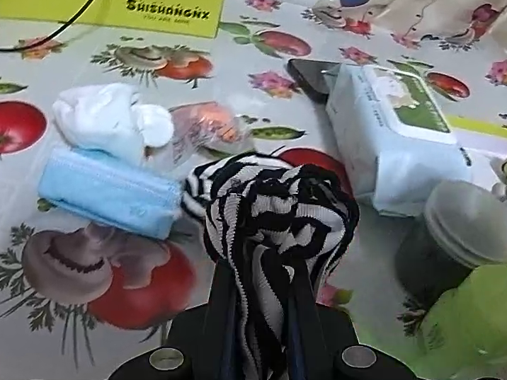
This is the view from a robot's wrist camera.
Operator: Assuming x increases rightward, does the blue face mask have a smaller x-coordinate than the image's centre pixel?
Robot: yes
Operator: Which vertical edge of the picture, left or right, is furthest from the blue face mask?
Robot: right
